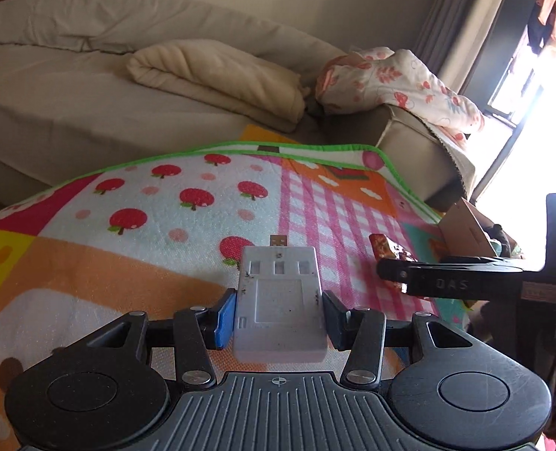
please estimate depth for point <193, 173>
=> 26.3 cm
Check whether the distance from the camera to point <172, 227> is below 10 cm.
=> no
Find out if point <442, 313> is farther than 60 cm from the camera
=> no
